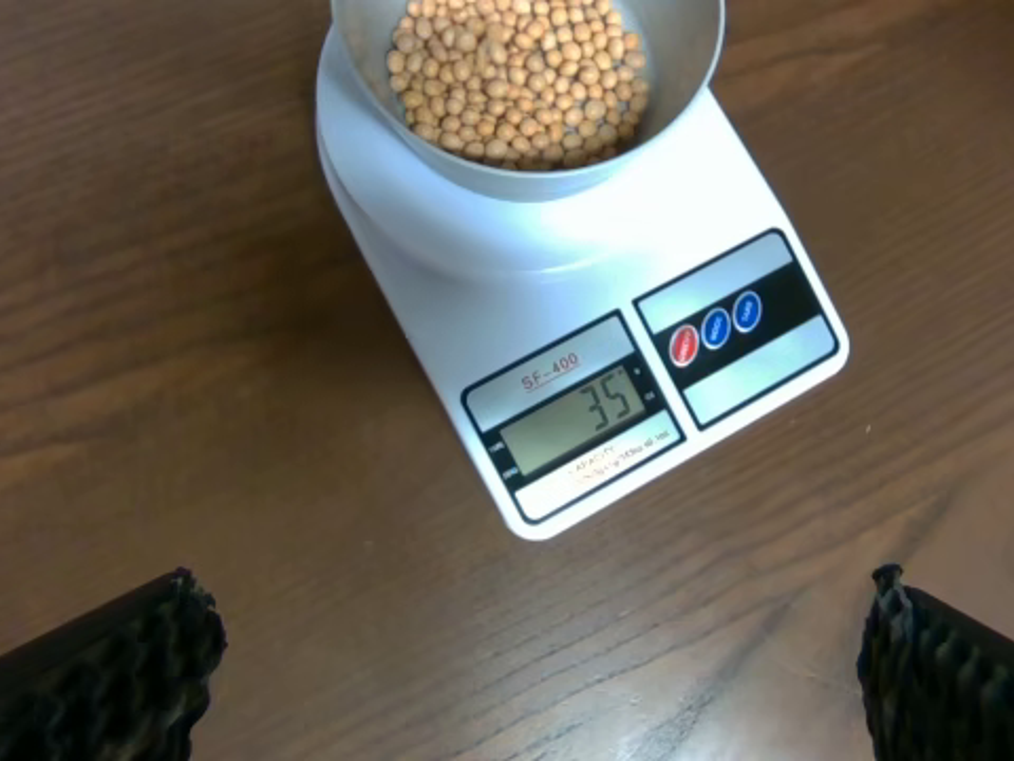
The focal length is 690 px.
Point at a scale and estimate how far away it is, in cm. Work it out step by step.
Location: (613, 309)
Edge pixels: (393, 311), (733, 132)
Size in the image = sqrt((733 - 393)^2 + (311 - 132)^2) = 384 px
Actual size ≈ 15.1 cm
Distance = focal length * actual size / size in the image = 690 * 15.1 / 384 = 27.1 cm
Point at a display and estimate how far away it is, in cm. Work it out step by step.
Location: (598, 409)
Edge pixels: (513, 449), (634, 389)
Size in the image = sqrt((634 - 513)^2 + (449 - 389)^2) = 135 px
Actual size ≈ 5.0 cm
Distance = focal length * actual size / size in the image = 690 * 5.0 / 135 = 25.6 cm
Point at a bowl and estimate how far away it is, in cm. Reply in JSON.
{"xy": [674, 43], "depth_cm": 23.6}
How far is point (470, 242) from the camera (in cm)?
24.0
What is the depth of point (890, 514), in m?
0.275
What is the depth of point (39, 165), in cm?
27.0
